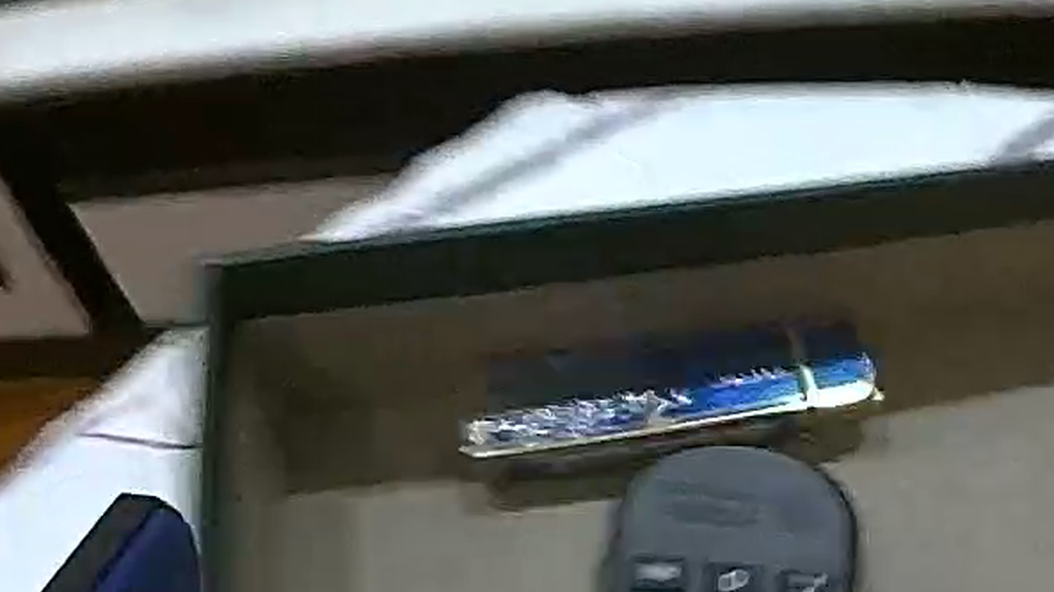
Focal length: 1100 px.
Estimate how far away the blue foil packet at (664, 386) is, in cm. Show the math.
Actual size: about 8.0 cm
Edges: (465, 420), (869, 353)
Size in the image = sqrt((869 - 465)^2 + (420 - 353)^2) = 410 px
Distance from the camera = focal length * actual size / size in the image = 1100 * 8.0 / 410 = 21.5 cm
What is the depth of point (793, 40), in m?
0.781
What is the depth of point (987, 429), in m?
0.221
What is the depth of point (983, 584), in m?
0.200
